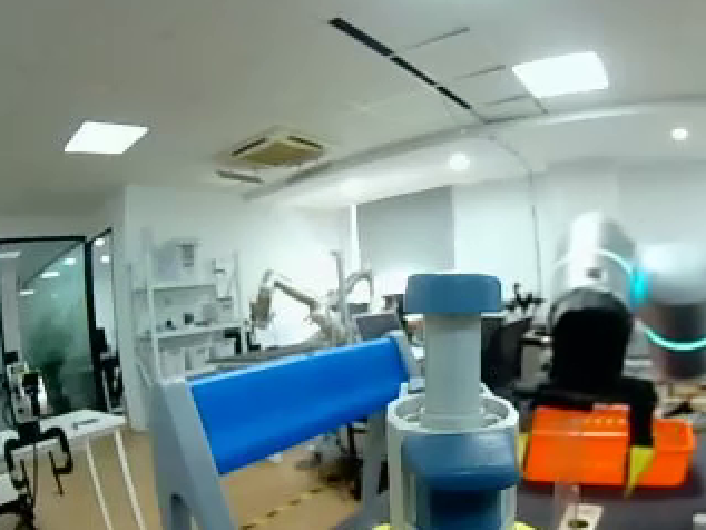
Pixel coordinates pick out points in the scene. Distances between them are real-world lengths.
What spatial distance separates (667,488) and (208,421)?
63.2cm

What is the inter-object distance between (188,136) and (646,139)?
14.046 ft

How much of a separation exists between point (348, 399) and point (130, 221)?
4.883m

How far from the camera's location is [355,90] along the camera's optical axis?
3.380m

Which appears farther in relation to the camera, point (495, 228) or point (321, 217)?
point (321, 217)

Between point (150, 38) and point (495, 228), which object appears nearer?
point (150, 38)

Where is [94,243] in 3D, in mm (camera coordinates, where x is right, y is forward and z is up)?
(-3308, 5400, 407)

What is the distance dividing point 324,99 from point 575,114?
2.094m

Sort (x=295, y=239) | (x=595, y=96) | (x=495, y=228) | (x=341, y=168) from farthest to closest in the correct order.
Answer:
(x=295, y=239), (x=495, y=228), (x=341, y=168), (x=595, y=96)

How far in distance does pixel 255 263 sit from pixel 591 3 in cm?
470.9

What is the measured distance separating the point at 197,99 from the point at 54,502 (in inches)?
115.31

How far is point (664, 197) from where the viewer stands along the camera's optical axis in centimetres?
443.8

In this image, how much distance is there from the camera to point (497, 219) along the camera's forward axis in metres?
5.636

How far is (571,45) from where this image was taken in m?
2.631

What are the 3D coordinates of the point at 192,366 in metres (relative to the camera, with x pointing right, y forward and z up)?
(-1.723, 4.733, -0.992)

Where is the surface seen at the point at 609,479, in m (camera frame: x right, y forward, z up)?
(0.379, 0.578, -0.317)

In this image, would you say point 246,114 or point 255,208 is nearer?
point 246,114

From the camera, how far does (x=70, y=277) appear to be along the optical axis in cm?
524.6

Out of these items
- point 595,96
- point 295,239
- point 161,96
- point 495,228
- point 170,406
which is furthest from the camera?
point 295,239

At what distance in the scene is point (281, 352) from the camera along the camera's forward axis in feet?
11.774

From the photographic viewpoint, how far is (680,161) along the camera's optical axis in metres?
4.338

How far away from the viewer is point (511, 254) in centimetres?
552.8

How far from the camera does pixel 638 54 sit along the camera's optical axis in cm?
258.6
